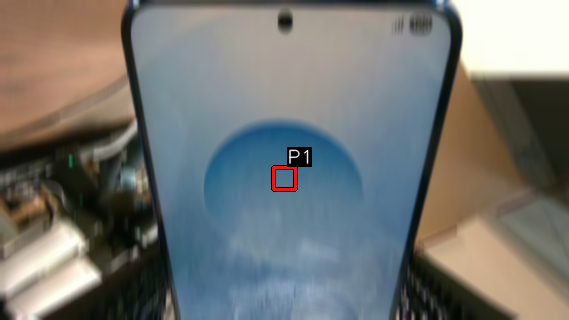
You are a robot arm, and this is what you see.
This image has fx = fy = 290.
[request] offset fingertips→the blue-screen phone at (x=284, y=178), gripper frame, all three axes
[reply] Right 0.0 inches, up 1.4 inches, back 0.2 inches.
